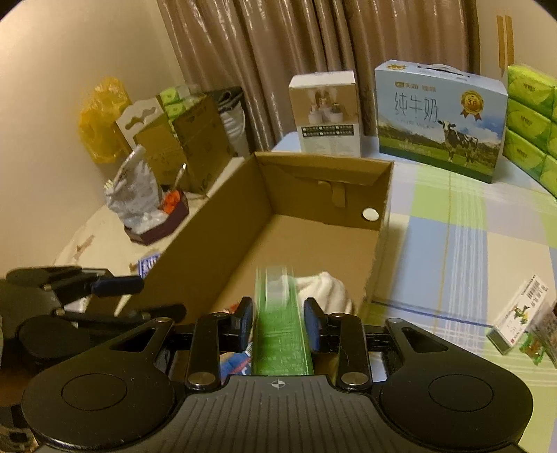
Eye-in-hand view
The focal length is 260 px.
(1) Which one is closer up, the surface at [361, 28] or the surface at [420, 252]?
Solution: The surface at [420, 252], by the look of it.
(2) Which one is closer up, the surface at [439, 218] or the surface at [481, 353]?
Solution: The surface at [481, 353], by the look of it.
(3) Which one is closer up, the surface at [151, 221] or the surface at [245, 361]?
Solution: The surface at [245, 361], by the look of it.
(4) 72 inches — is the surface at [279, 39] closer than that to the camera? Yes or no?
Solution: Yes
